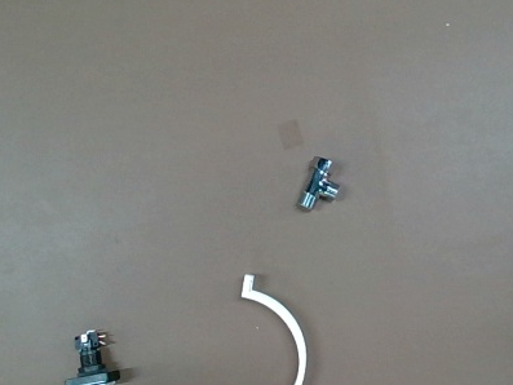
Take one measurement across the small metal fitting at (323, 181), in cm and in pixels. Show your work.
Physical size ≈ 5.3 cm
Edges: (315, 205), (331, 160)
Apparent size = √((331 - 315)² + (205 - 160)²) = 48 px
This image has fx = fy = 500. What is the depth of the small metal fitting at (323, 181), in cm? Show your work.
Distance = focal length · physical size / apparent size = 500 · 5.3 / 48 = 55.2 cm
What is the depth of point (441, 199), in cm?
56.0
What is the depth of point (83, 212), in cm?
56.9
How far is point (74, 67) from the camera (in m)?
0.564
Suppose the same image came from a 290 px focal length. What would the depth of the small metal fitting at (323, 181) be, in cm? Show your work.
Distance = focal length · physical size / apparent size = 290 · 5.3 / 48 = 32.0 cm
